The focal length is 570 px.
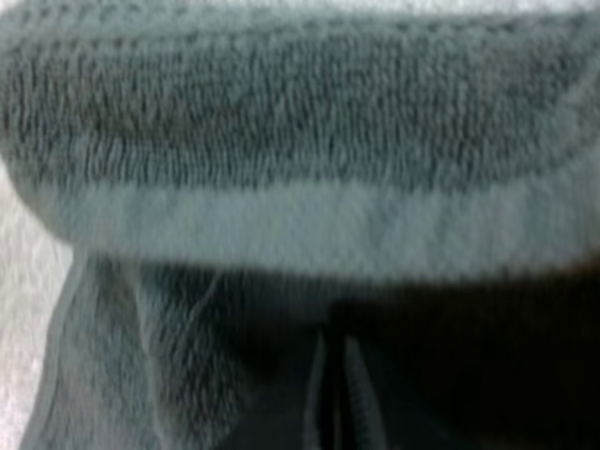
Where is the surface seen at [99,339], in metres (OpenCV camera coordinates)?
(-0.061, 0.031, 0.170)

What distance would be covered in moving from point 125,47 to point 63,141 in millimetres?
27

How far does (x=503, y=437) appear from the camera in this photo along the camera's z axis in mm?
125

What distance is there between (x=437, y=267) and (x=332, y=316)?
0.027 metres

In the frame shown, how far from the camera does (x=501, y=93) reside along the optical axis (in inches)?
4.58

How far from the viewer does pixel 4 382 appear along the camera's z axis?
0.195 meters

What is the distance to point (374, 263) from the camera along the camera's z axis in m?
0.127

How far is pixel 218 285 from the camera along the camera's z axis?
0.140 metres

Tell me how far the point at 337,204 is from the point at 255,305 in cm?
3.3

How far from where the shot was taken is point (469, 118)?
0.118 meters

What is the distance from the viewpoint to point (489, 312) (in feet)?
0.403

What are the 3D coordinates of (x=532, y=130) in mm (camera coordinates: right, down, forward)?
(46, -21, 118)

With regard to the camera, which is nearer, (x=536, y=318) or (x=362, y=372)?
(x=362, y=372)

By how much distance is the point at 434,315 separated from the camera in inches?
4.96

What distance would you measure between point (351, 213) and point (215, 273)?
3.8 cm

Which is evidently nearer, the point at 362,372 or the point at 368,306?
the point at 362,372

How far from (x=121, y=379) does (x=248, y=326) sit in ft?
0.174

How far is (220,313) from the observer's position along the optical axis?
14.2 centimetres

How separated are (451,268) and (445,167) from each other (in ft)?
0.071

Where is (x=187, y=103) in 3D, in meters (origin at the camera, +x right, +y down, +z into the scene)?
(-0.026, -0.029, 0.128)
